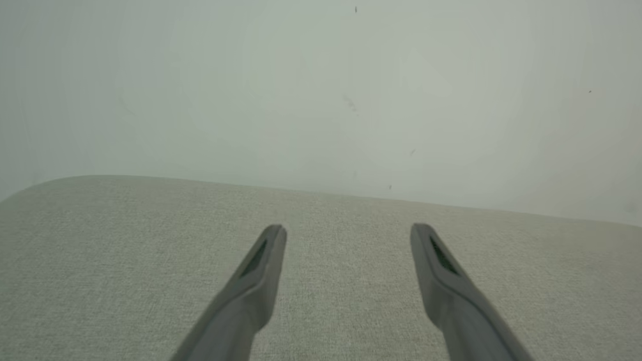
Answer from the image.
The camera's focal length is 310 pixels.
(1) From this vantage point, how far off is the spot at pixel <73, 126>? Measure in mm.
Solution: 603mm.
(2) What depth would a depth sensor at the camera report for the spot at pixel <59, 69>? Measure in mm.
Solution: 553mm.
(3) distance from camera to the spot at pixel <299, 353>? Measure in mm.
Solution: 197mm.
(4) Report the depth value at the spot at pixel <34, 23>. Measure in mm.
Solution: 515mm.
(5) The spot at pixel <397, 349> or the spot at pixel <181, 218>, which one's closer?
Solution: The spot at pixel <397, 349>.
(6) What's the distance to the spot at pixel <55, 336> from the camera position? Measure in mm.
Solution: 194mm.
